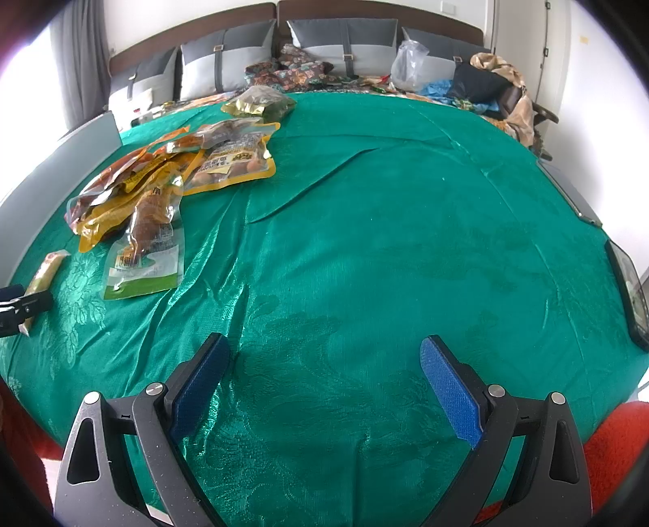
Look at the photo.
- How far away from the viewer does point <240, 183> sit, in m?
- 0.208 m
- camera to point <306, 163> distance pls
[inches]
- 9.1 in
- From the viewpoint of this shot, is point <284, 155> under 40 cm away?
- Yes
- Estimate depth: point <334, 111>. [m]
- 0.368 m
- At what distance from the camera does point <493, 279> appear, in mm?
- 136 mm
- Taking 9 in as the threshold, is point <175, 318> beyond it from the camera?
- No
